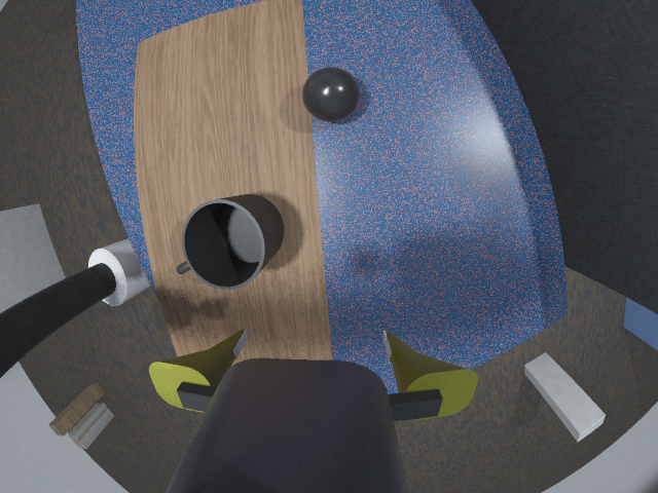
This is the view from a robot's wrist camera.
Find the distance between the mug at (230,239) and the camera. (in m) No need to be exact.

0.31 m or so.

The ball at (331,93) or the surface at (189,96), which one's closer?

The ball at (331,93), it seems.

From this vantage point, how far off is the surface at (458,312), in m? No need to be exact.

The camera is 0.32 m from the surface at (458,312).

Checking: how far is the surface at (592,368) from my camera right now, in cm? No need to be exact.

The camera is 140 cm from the surface at (592,368).

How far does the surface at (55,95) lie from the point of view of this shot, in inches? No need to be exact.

43 in or so.

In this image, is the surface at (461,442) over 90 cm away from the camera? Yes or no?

Yes.

